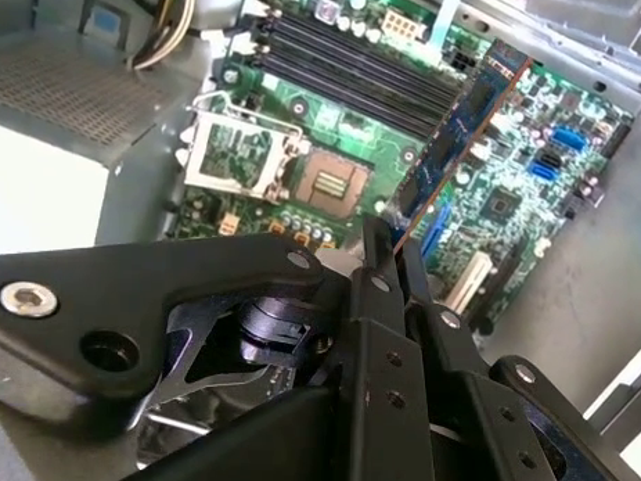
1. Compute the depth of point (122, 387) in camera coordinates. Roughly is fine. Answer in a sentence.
I'd say 3 inches.
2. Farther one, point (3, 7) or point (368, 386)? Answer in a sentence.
The more distant is point (3, 7).
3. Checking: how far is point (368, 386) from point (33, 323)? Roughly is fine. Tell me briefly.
Looks like 2 inches.
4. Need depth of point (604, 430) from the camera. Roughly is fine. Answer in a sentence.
Point (604, 430) sits about 10 inches away.
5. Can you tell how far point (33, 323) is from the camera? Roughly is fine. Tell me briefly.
Close to 3 inches.
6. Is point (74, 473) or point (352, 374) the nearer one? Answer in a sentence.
Point (74, 473) is closer.
